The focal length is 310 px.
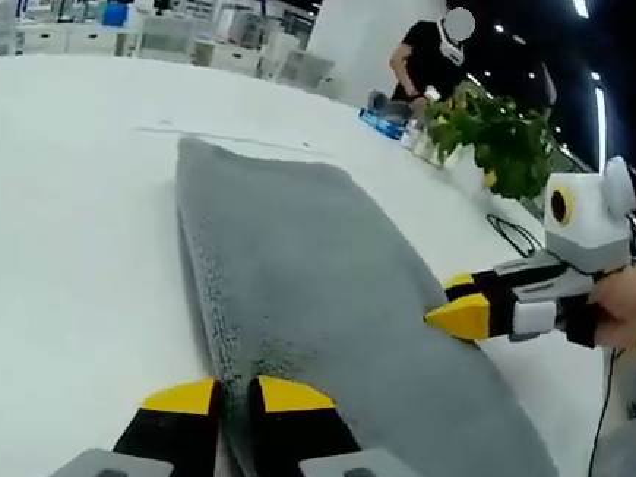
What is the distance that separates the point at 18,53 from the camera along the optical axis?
1163 millimetres

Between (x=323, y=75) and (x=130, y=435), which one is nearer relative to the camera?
(x=130, y=435)

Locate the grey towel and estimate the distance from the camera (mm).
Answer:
(332, 300), 164 mm

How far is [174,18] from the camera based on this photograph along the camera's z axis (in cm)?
185.7

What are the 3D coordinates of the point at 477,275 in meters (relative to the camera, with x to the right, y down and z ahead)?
(0.139, 0.031, 0.240)

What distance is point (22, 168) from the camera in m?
0.155

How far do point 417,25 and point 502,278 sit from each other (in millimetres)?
1664

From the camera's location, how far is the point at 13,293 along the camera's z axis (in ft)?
0.304

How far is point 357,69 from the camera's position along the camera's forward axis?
2785 millimetres

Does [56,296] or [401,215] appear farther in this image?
[401,215]

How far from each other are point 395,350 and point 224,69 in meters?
2.646

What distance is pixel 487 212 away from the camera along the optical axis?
2.294 ft

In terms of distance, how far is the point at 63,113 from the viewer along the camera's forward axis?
249 millimetres

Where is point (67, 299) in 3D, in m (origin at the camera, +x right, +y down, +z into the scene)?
(-0.117, 0.030, 0.110)

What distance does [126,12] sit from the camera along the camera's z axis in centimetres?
199.4

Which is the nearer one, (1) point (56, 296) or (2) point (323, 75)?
(1) point (56, 296)

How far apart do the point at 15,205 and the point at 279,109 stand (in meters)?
0.545

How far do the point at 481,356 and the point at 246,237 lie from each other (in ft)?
0.595
